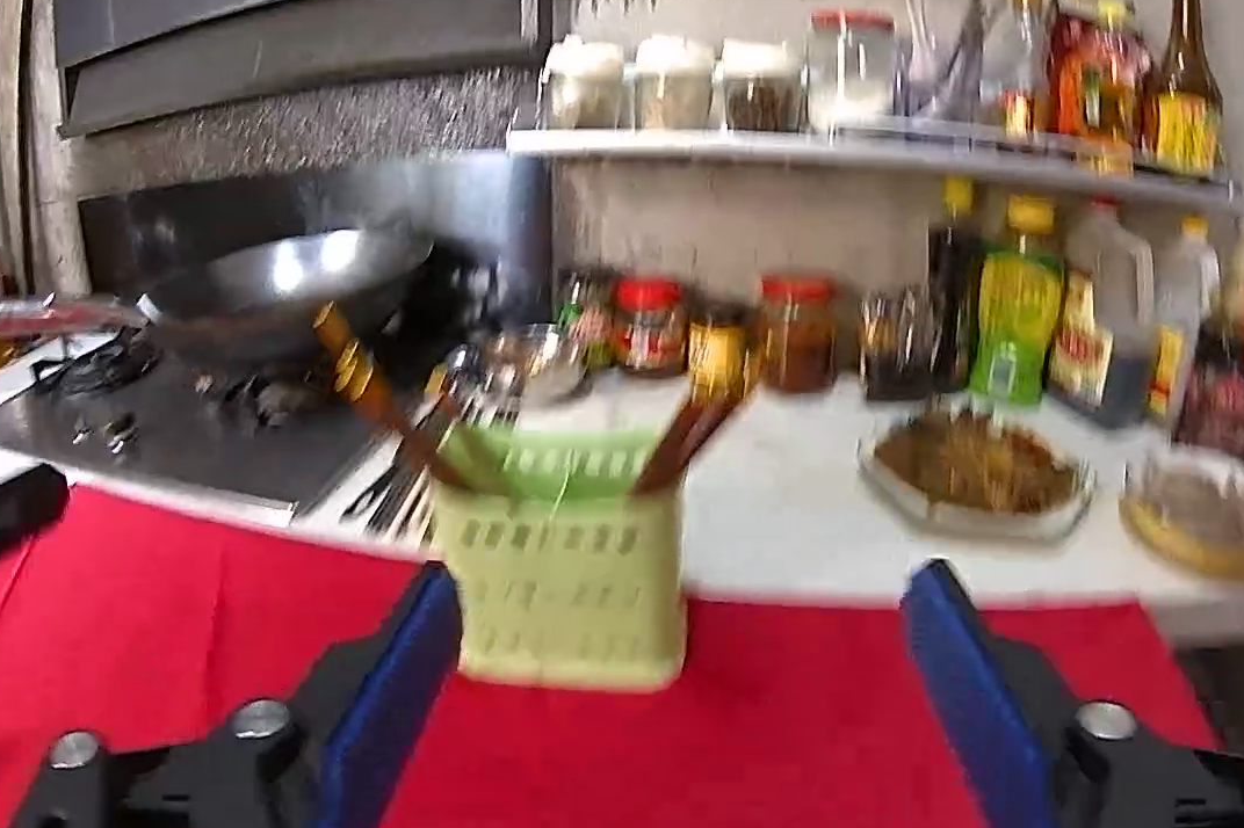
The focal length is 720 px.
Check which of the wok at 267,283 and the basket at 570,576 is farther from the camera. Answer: The wok
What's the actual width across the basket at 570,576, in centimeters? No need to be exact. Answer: About 13 centimeters
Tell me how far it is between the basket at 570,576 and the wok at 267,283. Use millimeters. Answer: About 684 millimeters
